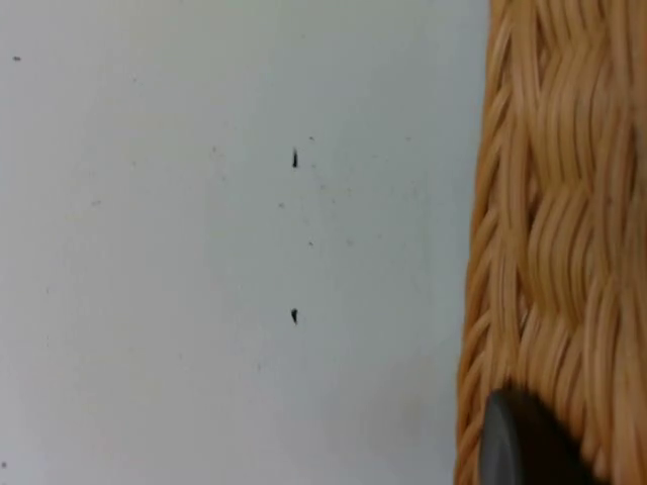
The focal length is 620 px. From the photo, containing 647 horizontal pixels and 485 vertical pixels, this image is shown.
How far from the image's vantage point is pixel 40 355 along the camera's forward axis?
0.18 metres

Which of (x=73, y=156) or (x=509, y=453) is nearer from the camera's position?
(x=509, y=453)

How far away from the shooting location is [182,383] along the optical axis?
19.6cm

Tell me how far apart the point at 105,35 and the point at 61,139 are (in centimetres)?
3.3

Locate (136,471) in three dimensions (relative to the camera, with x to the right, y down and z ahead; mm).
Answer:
(-59, 67, 193)

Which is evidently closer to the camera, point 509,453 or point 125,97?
point 509,453

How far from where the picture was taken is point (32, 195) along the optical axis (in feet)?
0.58

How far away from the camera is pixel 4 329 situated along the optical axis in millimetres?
178

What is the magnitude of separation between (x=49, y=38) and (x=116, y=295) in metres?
0.07

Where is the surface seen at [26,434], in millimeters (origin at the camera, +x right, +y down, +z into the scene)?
(-89, 53, 185)

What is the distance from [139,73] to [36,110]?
0.03 meters

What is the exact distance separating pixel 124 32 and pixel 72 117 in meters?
0.03

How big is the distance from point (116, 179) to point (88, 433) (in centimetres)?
7.7

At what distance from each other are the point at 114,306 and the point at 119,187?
1.40 inches

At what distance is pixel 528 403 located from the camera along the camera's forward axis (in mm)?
109

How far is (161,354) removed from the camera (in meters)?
0.19

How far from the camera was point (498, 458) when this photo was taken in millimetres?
105

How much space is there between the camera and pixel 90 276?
0.601 feet

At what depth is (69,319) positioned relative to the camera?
0.18 metres

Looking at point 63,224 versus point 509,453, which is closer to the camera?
point 509,453

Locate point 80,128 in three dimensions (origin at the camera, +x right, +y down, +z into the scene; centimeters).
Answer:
(-7.1, -3.6, 17.9)
